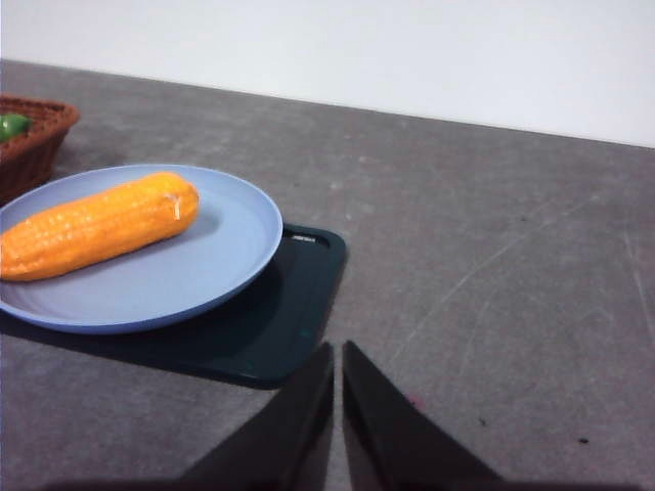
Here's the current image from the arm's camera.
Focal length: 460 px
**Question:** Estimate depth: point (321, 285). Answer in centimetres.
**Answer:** Estimated at 32cm.

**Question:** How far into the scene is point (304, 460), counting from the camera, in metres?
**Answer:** 0.07m from the camera.

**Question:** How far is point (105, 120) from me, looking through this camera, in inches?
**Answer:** It's roughly 23in from the lens.

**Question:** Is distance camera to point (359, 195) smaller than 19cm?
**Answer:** no

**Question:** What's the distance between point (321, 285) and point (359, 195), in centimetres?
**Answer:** Around 16cm, point to point.

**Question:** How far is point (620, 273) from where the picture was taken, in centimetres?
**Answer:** About 38cm.

